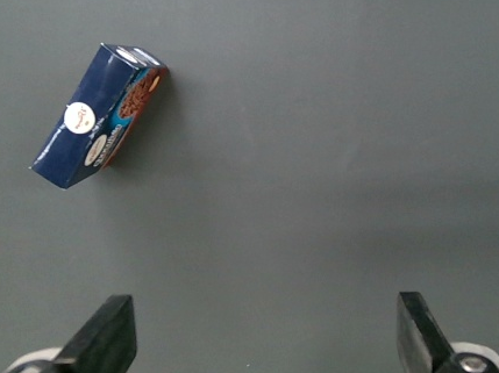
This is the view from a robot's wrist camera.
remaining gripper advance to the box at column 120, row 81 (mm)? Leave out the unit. 307
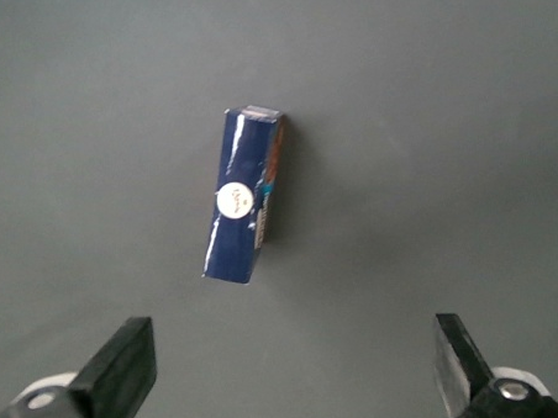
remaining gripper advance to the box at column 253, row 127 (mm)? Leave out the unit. 266
